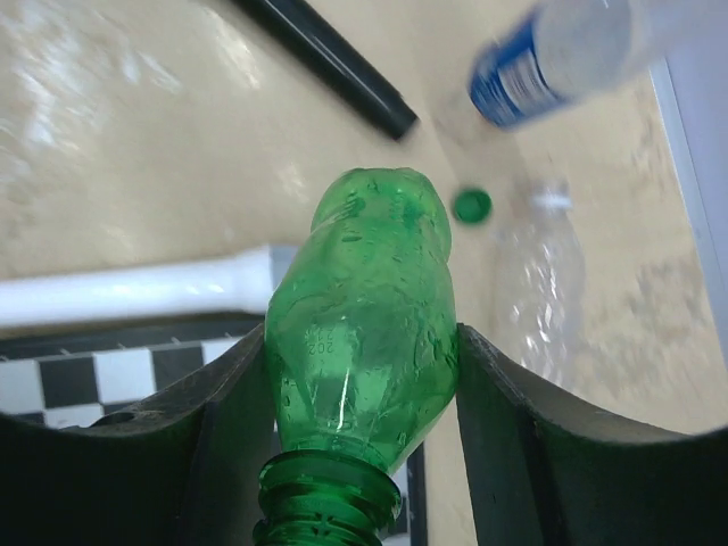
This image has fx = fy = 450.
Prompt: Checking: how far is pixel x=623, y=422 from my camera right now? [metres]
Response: ~0.07 metres.

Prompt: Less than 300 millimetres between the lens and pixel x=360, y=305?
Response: Yes.

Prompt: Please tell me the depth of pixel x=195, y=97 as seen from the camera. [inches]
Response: ~12 inches.

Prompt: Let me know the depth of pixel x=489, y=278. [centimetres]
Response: ~37 centimetres.

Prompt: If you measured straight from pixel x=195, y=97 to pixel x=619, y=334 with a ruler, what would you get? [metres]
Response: ~0.41 metres.

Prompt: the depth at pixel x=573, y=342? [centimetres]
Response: ~40 centimetres.

